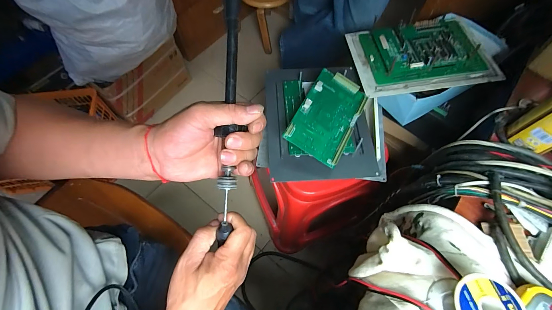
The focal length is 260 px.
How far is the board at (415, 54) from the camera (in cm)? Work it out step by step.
Opposite edges: (358, 76), (491, 57)
Physical span ≈ 31.9 cm
Apparent span = sqrt((491 - 358)^2 + (76 - 57)^2) = 134 px
Depth = focal length * physical span / apparent span = 260 * 31.9 / 134 = 61.9 cm
